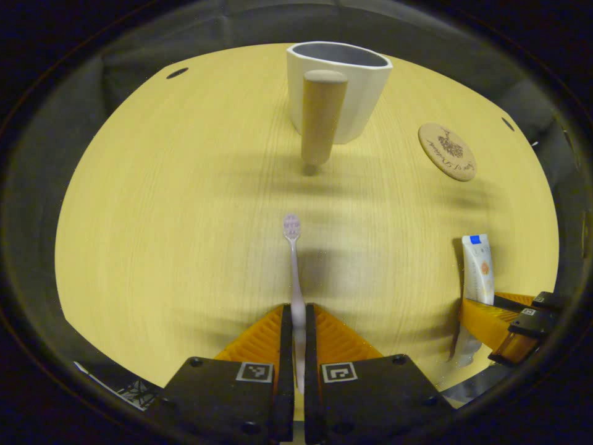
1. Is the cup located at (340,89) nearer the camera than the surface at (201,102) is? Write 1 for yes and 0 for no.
1
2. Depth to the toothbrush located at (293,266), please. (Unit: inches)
5.5 in.
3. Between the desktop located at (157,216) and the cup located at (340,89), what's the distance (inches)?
7.4 in.
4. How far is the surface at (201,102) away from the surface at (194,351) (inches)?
13.2 in.
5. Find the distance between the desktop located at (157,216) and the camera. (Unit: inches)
6.1 in.
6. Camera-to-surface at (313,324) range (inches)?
4.2 in.
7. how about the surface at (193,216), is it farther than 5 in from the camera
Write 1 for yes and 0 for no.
1
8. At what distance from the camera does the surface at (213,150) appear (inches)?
6.8 in.
